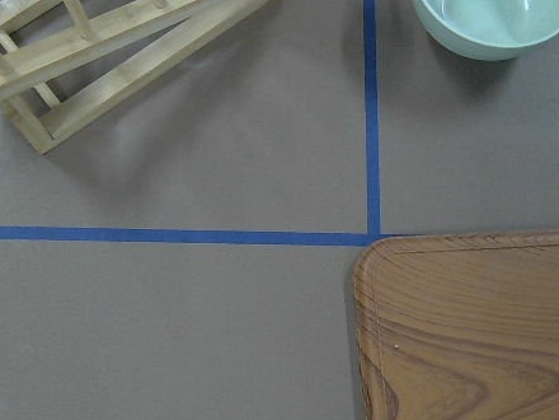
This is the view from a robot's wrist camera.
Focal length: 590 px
Input: What depth would a depth sensor at the camera report for the point at [229, 298]? (Unit: m)
Output: 0.434
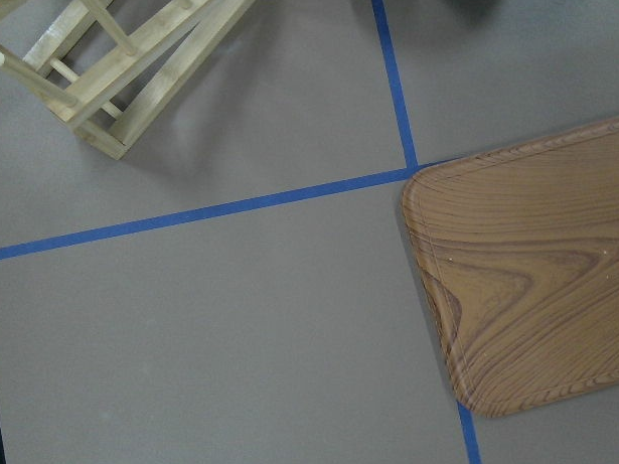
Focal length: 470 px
Input: What depth would a depth sensor at the camera report for the point at [257, 292]? (Unit: m)
Output: 0.409
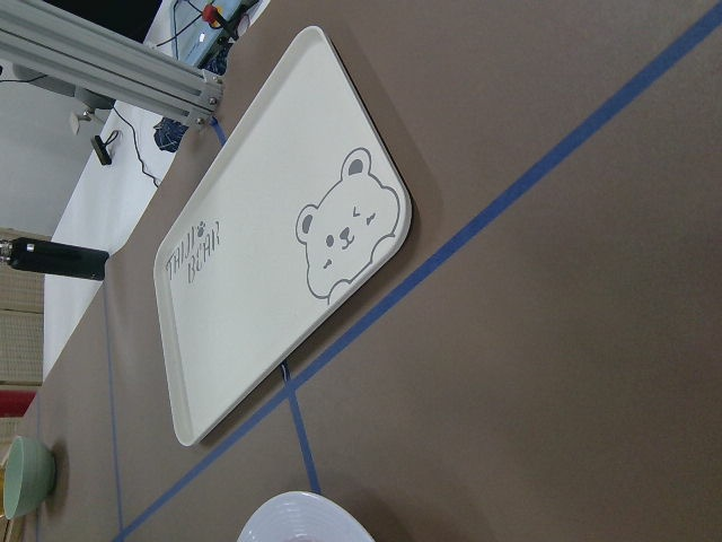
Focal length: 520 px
Input: What depth would a depth sensor at the camera report for the point at [675, 181]? (Unit: m)
Output: 0.246
